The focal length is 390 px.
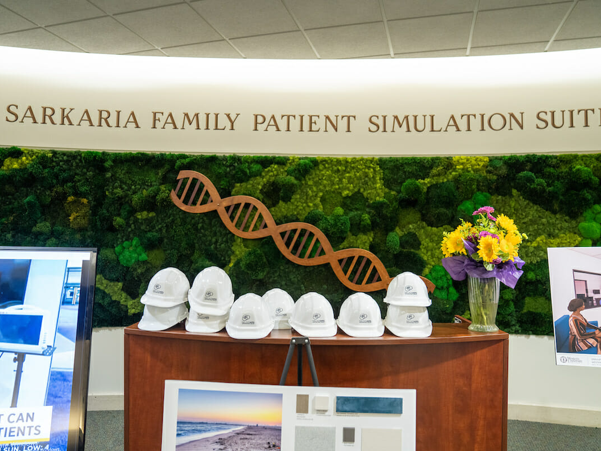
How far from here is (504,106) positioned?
342 cm

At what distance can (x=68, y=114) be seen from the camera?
11.3 feet

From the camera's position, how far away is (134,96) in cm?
349

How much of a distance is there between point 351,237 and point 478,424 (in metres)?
1.73

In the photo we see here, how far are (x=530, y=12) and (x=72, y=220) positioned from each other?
3.88 metres

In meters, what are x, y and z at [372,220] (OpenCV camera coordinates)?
(0.61, -0.05, 3.38)

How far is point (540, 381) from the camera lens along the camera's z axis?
3329 mm

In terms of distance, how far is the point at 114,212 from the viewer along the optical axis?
337 centimetres

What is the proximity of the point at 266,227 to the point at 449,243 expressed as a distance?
5.04 feet

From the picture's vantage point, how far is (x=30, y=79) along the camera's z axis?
3.43 metres

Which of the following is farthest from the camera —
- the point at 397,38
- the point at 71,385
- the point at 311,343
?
the point at 397,38

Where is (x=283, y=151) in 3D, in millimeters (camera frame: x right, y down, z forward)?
(-152, -659, 3514)

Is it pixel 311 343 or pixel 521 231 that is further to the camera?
pixel 521 231

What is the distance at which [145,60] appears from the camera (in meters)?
3.57

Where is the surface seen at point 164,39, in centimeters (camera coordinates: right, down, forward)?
(-111, -151, 319)

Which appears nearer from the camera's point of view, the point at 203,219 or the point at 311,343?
the point at 311,343

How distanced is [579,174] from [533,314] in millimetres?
1202

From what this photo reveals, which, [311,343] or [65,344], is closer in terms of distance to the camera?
[65,344]

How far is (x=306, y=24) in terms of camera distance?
2957mm

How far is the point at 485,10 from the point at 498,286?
194cm

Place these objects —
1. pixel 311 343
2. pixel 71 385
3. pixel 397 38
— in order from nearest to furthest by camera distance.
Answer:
pixel 71 385 < pixel 311 343 < pixel 397 38

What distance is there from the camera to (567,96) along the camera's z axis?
336 centimetres

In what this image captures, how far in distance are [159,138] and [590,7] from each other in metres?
3.41
